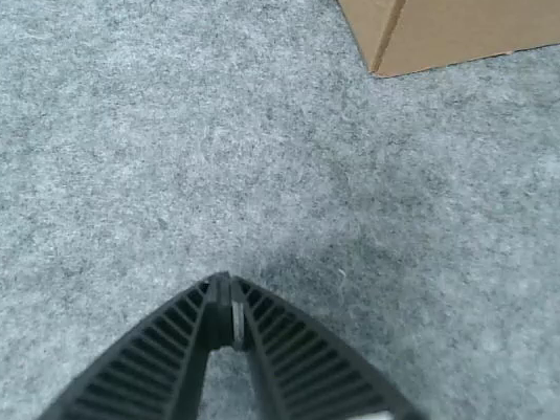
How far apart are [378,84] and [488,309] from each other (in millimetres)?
103

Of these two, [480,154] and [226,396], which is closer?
[226,396]

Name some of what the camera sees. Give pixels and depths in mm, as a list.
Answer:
- box (420, 16): 191 mm

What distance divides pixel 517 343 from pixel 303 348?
0.111m

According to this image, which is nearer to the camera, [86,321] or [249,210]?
[86,321]

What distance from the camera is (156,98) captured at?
0.199 metres

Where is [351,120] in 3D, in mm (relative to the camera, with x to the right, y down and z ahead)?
(30, -38, 202)

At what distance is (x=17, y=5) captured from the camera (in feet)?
0.698

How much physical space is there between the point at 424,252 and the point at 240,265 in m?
0.070

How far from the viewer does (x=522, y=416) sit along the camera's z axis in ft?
0.529

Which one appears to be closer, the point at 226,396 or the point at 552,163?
the point at 226,396

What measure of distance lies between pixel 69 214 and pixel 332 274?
101 millimetres

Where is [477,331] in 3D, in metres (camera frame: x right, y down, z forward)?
(0.070, 0.043, 0.171)

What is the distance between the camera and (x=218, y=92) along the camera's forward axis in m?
0.203

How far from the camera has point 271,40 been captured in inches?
8.54

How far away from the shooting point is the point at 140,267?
0.558 ft

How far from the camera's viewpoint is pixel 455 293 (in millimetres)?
176

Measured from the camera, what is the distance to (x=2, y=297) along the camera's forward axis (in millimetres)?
162
